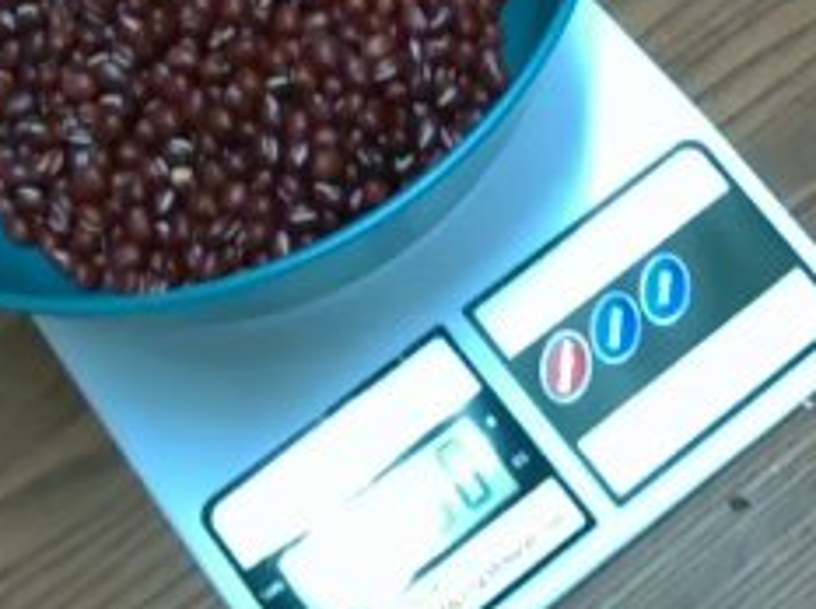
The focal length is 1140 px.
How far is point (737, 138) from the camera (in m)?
0.29
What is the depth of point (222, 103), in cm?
23.4
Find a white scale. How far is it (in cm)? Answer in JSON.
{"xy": [408, 446], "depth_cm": 25.2}
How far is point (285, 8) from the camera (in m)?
0.24
